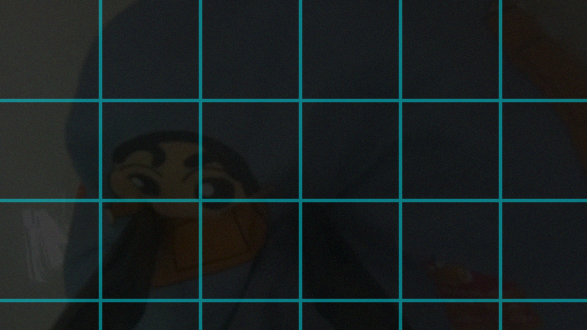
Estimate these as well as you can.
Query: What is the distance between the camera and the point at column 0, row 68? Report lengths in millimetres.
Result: Roughly 118 mm
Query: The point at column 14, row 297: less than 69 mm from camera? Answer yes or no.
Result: No
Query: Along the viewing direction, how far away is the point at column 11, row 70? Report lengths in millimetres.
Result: Roughly 119 mm
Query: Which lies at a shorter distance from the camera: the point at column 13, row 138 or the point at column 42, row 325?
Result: The point at column 13, row 138
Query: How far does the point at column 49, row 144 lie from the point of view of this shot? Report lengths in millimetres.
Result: Roughly 131 mm
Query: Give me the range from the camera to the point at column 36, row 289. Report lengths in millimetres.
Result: Roughly 146 mm
